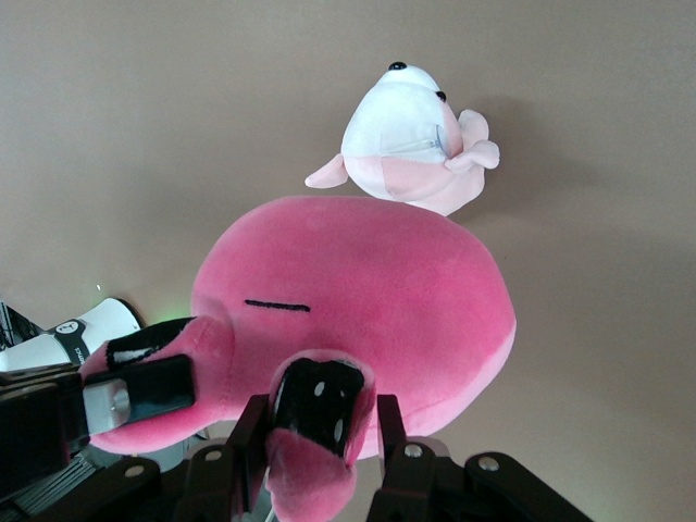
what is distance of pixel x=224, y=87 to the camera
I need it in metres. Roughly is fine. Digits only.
0.60
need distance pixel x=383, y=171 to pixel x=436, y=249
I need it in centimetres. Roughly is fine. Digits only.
18
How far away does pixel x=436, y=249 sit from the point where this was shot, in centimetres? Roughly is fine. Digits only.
18
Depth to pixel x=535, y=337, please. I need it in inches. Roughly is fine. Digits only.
20
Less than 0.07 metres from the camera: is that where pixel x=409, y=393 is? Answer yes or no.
No.
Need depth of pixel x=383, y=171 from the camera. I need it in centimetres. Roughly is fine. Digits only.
34
